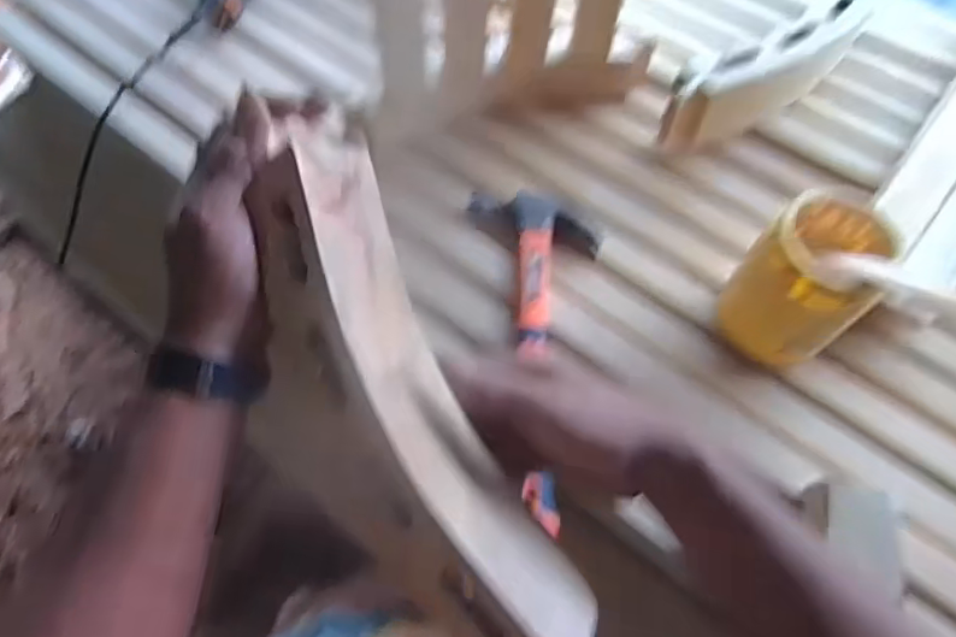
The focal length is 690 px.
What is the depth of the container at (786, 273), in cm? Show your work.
Edge pixels: (873, 209), (735, 352)
Actual size ~ 16.5 cm
Apparent size = sqrt((873 - 735)**2 + (352 - 209)**2) = 199 px
Distance = focal length * actual size / apparent size = 690 * 16.5 / 199 = 57.2 cm
